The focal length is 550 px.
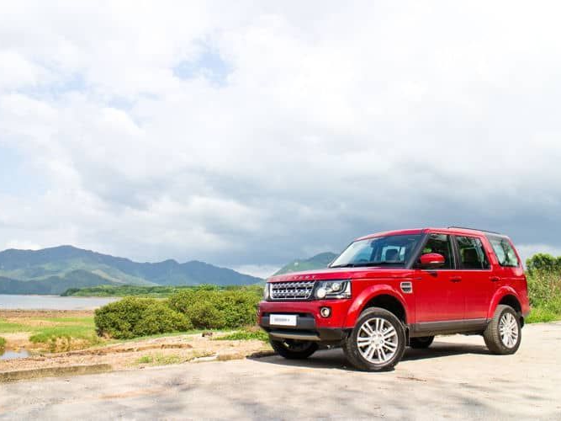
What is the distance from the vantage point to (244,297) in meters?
19.8

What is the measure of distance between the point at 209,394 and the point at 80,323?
37049 millimetres

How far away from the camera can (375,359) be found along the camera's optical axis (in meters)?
7.92

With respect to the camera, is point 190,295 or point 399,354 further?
point 190,295

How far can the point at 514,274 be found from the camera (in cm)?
1049

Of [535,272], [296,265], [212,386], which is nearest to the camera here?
[212,386]

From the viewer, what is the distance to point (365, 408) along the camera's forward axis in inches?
210

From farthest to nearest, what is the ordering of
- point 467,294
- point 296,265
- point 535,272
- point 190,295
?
point 535,272 → point 190,295 → point 296,265 → point 467,294

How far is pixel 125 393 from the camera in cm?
615

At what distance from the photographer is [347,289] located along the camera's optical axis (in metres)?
7.83

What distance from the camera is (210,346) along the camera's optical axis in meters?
11.5

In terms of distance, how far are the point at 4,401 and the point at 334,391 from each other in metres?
3.54

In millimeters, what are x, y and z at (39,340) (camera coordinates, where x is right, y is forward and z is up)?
(-11538, 26238, -6218)

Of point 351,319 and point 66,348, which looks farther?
point 66,348

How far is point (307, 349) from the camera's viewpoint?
31.0 feet

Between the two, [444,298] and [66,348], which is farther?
[66,348]

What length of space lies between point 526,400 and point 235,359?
4797 mm

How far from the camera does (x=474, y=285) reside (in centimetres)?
950

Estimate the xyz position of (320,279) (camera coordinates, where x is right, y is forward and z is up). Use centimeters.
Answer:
(59, 805, -101)

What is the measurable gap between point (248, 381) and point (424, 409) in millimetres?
2419

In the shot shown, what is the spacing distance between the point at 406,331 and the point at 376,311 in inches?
30.6

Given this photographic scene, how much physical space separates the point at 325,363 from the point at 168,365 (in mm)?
2500

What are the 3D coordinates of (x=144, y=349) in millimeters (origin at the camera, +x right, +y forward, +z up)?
(-2915, 11750, -2981)
